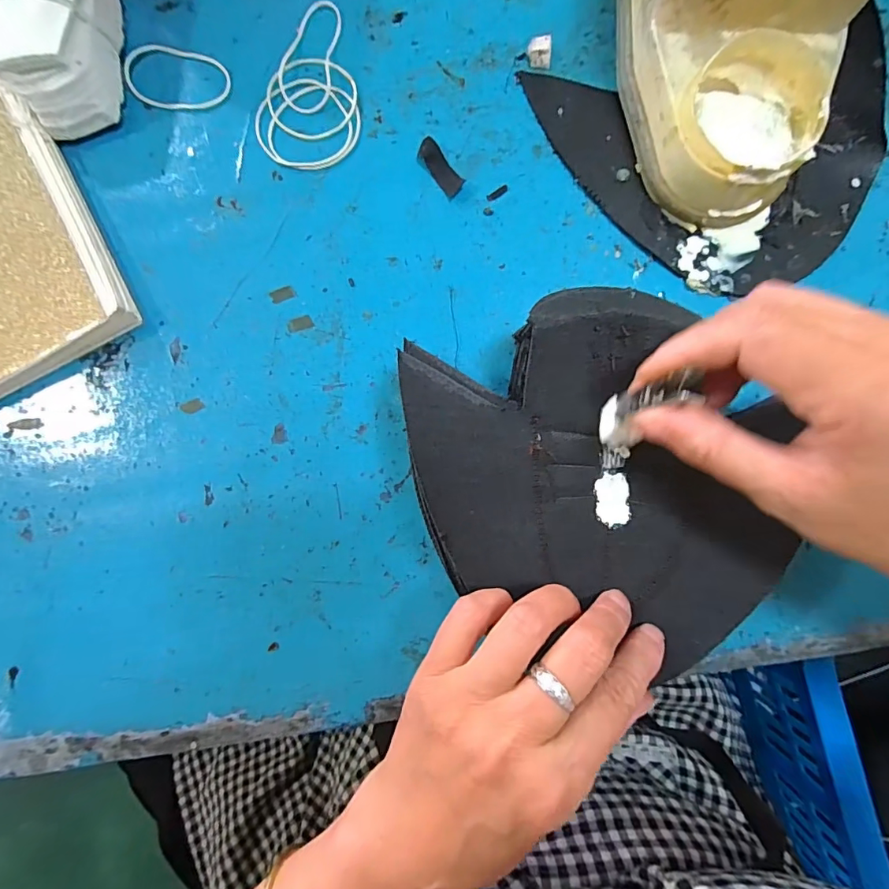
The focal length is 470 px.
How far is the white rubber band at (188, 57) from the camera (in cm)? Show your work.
Edge pixels: (122, 68), (231, 91)
Actual size ≈ 6.7 cm
Size in the image = sqrt((231 - 122)^2 + (91 - 68)^2) = 111 px
Depth = focal length * actual size / size in the image = 470 * 6.7 / 111 = 28.4 cm
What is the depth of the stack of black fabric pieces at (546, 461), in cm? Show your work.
Edge pixels: (535, 304), (703, 660)
Actual size ≈ 17.5 cm
Size in the image = sqrt((703 - 535)^2 + (660 - 304)^2) = 394 px
Depth = focal length * actual size / size in the image = 470 * 17.5 / 394 = 20.9 cm
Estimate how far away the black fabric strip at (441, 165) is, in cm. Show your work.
Edge pixels: (421, 142), (458, 194)
Actual size ≈ 3.7 cm
Size in the image = sqrt((458 - 421)^2 + (194 - 142)^2) = 64 px
Depth = focal length * actual size / size in the image = 470 * 3.7 / 64 = 27.2 cm
